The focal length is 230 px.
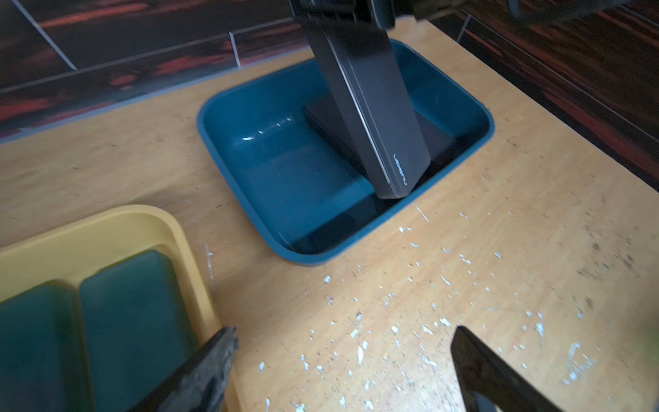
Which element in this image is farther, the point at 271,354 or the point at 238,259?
the point at 238,259

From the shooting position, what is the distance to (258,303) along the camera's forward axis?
0.26m

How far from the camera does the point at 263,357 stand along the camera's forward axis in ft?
0.76

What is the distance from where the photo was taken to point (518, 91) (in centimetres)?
50.2

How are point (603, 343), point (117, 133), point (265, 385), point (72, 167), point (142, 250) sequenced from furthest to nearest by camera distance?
point (117, 133) → point (72, 167) → point (603, 343) → point (142, 250) → point (265, 385)

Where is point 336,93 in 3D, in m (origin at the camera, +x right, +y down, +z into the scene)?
(-0.001, -0.081, 0.175)

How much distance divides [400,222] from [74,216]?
40.8 centimetres

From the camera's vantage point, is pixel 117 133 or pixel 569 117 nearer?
pixel 117 133

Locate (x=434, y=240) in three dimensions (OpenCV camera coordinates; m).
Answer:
(0.132, 0.041, 0.314)

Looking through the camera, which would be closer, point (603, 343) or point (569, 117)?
point (603, 343)

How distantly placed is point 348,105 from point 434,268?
221mm

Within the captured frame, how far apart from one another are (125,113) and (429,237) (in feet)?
1.61

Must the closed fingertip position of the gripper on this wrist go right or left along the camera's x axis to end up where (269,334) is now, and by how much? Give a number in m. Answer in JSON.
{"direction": "left", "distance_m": 0.071}

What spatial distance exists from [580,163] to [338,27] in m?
0.52

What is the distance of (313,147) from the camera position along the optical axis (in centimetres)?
35.9

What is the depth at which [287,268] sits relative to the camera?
0.903 feet

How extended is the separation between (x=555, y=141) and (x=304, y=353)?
1.823 ft

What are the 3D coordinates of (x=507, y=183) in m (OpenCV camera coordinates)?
(0.277, -0.037, 0.376)

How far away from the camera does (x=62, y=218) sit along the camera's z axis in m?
0.28

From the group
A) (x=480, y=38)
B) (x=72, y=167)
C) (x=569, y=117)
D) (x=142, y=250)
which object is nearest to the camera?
(x=142, y=250)

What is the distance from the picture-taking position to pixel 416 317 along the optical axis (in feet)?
0.87

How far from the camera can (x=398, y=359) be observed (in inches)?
9.66

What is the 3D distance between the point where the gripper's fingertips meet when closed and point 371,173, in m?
0.13

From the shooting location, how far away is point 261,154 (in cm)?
34.1

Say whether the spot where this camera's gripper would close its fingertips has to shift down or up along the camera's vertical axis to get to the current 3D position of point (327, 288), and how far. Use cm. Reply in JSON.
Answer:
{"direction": "down", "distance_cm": 3.7}

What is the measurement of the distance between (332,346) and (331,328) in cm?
1.7

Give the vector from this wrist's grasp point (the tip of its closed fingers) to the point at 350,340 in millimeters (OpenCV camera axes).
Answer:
(14, 83, 153)
